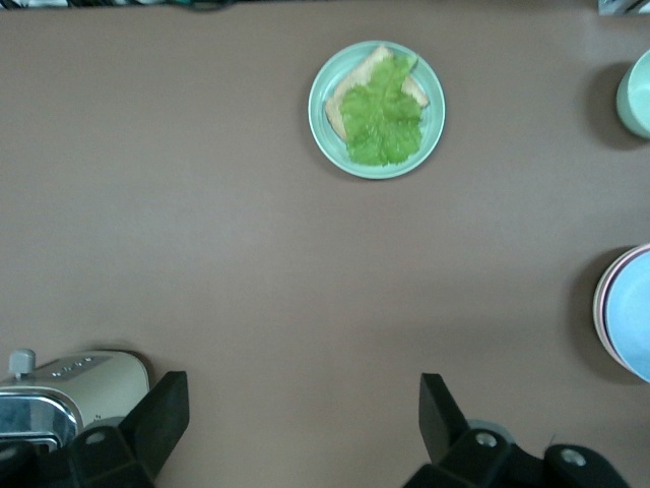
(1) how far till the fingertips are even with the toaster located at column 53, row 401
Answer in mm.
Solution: Looks like 231 mm.
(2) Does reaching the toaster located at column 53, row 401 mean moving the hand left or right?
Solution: Left!
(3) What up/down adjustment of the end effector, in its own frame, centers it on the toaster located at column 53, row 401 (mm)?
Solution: Go 117 mm down.
